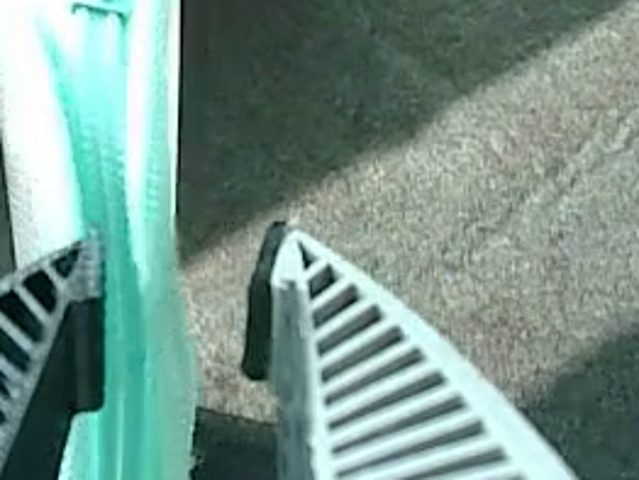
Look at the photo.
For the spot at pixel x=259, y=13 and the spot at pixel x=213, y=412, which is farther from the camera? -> The spot at pixel x=259, y=13
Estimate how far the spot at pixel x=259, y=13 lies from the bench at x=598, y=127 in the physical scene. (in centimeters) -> ~13.8 centimeters
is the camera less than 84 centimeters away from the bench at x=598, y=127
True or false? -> True
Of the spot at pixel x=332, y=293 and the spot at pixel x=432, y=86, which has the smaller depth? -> The spot at pixel x=332, y=293
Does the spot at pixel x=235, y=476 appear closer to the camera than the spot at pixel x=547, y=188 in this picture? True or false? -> True
